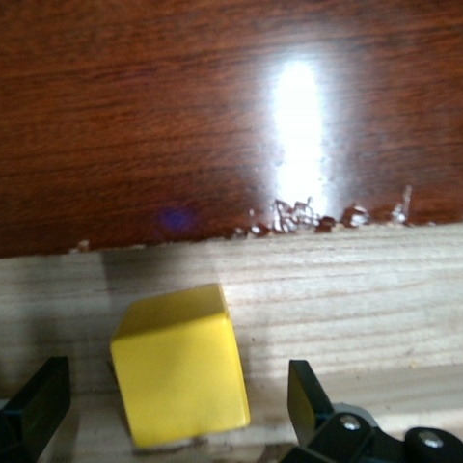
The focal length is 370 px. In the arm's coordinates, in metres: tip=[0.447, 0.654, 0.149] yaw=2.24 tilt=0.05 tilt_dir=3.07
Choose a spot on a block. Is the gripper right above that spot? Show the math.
Block: at (178, 375)
Where the gripper would land: (182, 368)
Error right in the picture ≈ -0.001 m
Error up in the picture ≈ 0.006 m
Picture right, in the arm's axes = (cos(yaw), sin(yaw)) = (cos(2.24), sin(2.24)) = (-0.620, 0.784)
Picture up, in the arm's axes = (-sin(yaw), cos(yaw)) = (-0.784, -0.620)
Move = error right × picture right + error up × picture up = -0.001 × (-0.620, 0.784) + 0.006 × (-0.784, -0.620) = (-0.004, -0.005) m
New position = tip + move = (0.447, 0.654) + (-0.004, -0.005) = (0.443, 0.649) m
Distance to move = √((-0.004)² + (-0.005)²) = 0.006 m
Lined up (within 0.02 m)? 0.006 < 0.02, so yes
